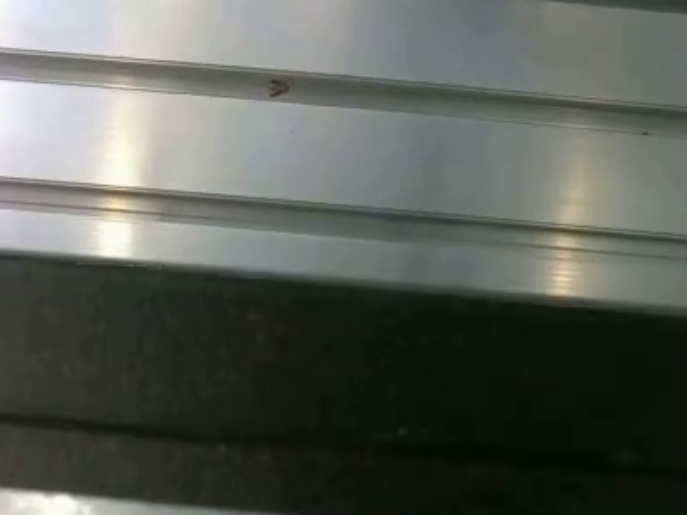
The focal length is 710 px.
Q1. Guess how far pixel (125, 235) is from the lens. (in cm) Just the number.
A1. 21.2

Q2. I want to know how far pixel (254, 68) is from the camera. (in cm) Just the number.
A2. 21.8

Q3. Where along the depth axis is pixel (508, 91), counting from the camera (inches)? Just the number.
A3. 8.7

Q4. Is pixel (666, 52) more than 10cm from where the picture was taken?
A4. Yes

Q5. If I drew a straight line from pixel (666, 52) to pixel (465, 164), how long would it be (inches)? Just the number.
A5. 2.8

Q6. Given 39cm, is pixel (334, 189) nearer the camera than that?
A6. Yes

